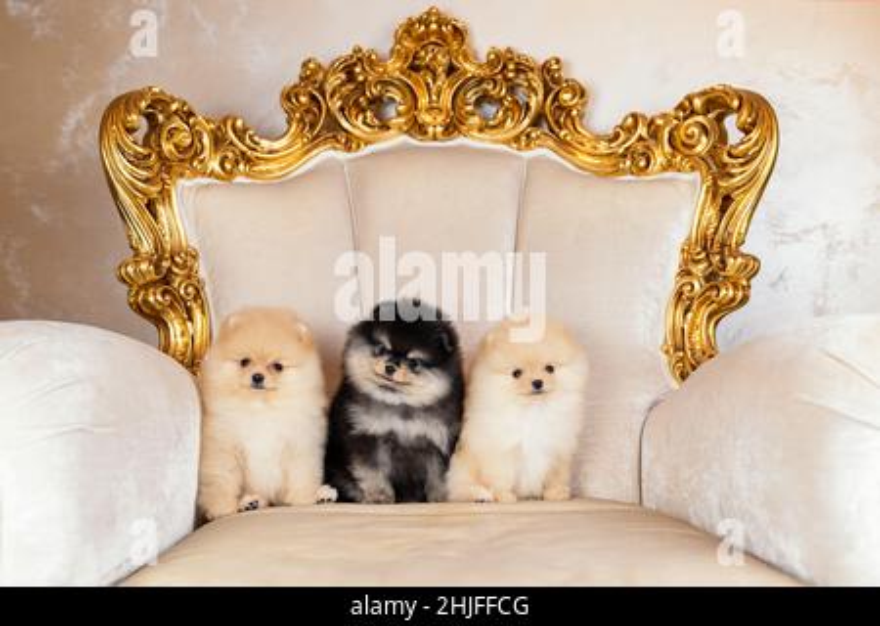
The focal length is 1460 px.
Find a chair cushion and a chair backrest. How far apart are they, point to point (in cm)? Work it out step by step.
Chair cushion: at (454, 546), depth ≈ 136.1 cm
Chair backrest: at (448, 216), depth ≈ 174.2 cm
Difference across the image ≈ 33.4 cm
Depth difference = 174.2 − 136.1 = 38.1 cm
Total distance = √(difference across the image² + depth difference²) = √(33.4² + 38.1²) = 50.7 cm
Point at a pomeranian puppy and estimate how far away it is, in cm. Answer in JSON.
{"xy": [263, 415], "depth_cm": 156.5}
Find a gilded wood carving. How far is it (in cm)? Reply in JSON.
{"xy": [440, 114], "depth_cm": 182.8}
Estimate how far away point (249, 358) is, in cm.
157.1
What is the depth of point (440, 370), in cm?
158.8
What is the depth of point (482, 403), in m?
1.596
